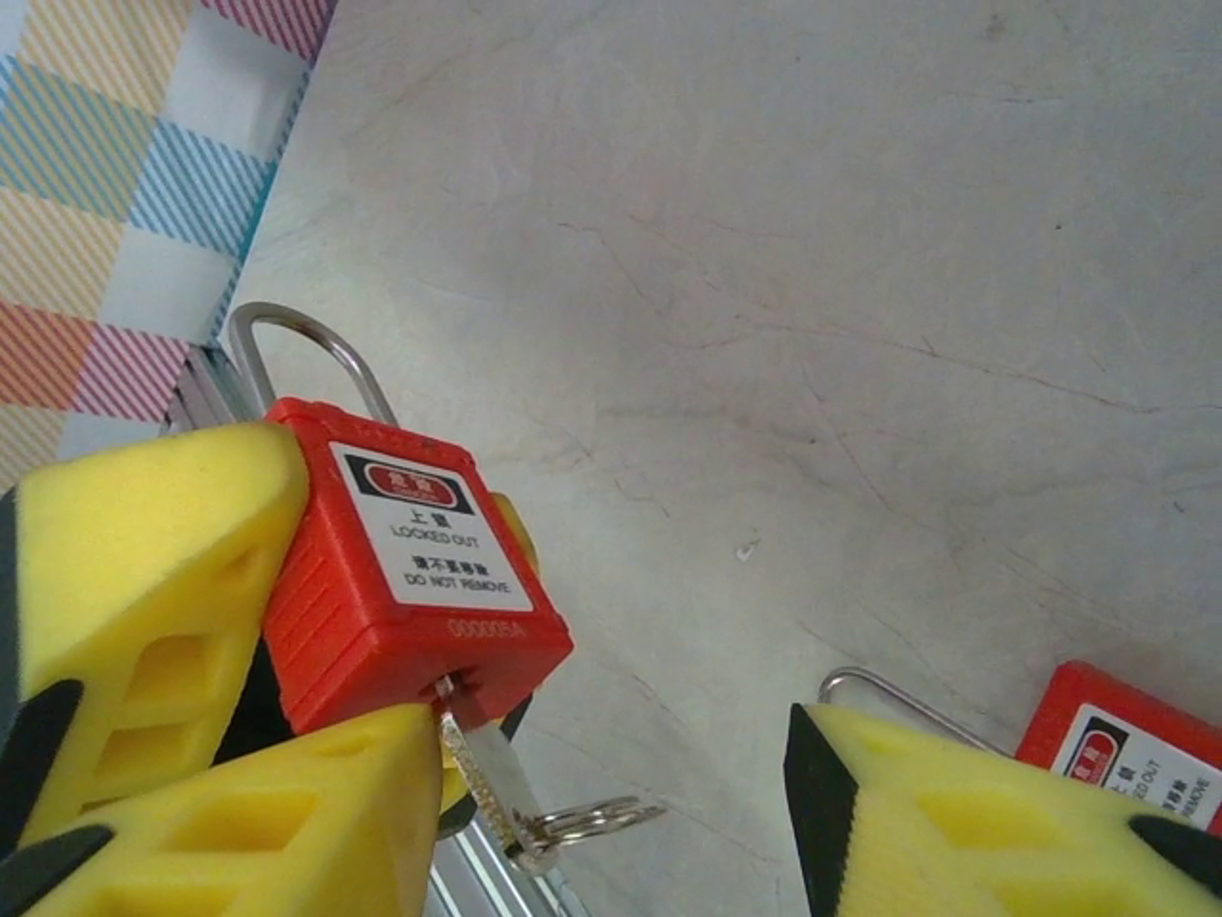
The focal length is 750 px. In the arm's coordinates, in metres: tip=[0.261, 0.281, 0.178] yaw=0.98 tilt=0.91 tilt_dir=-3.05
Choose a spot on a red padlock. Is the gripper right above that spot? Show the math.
Red padlock: pixel (409, 587)
Where the gripper would land: (973, 664)
Offset right in the picture ≈ -0.020 m
Offset up in the picture ≈ 0.020 m
Picture right, in the arm's axes = (cos(yaw), sin(yaw)) = (cos(0.98), sin(0.98)) = (0.557, 0.830)
Picture up, in the arm's axes = (-sin(yaw), cos(yaw)) = (-0.830, 0.557)
Move = offset right · picture right + offset up · picture up = -0.020 · (0.557, 0.830) + 0.020 · (-0.830, 0.557) = (-0.028, -0.005) m
Goal = tip + move = (0.261, 0.281) + (-0.028, -0.005) = (0.233, 0.276) m
Length of the move = √((-0.028)² + (-0.005)²) = 0.028 m
Lined up (within 0.02 m)? 0.028 ≥ 0.02, so no
